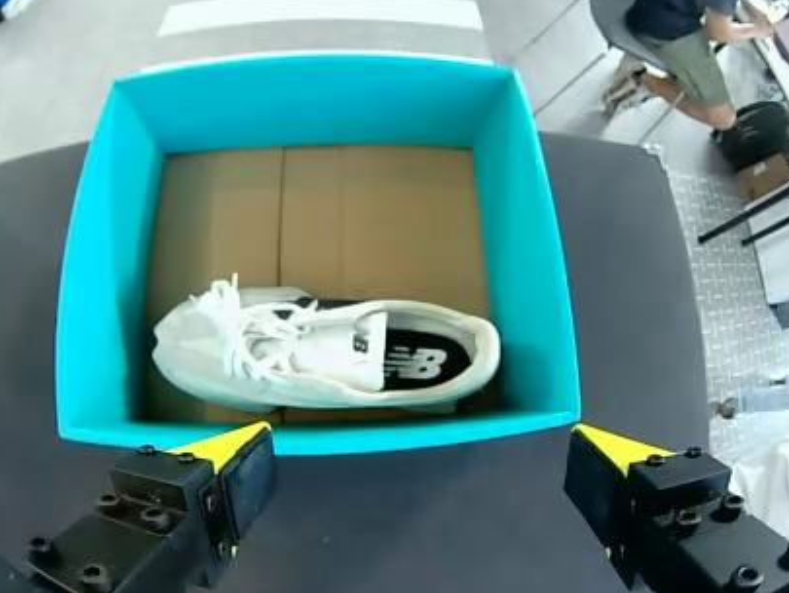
| breadth of the white shoe at (328, 352) (mm) | 72 |
